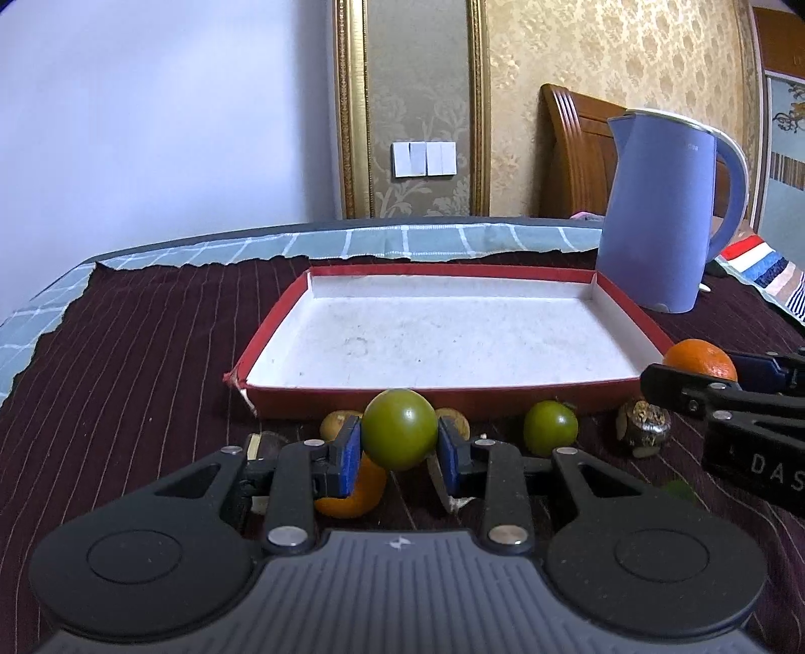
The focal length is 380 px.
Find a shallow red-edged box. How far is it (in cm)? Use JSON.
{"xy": [487, 341], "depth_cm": 31.5}
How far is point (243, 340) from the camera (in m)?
0.331
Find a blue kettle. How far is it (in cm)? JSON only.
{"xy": [655, 248], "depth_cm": 34.7}
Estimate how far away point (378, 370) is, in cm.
28.6
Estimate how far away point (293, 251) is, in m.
0.540
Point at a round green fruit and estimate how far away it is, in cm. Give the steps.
Position in the image: (398, 425)
Endpoints: (399, 389), (399, 470)
Apparent span = 470 - 389 = 81 px
Physical span ≈ 3.1 cm
Depth = focal length · physical span / apparent span = 380 · 3.1 / 81 = 14.5 cm
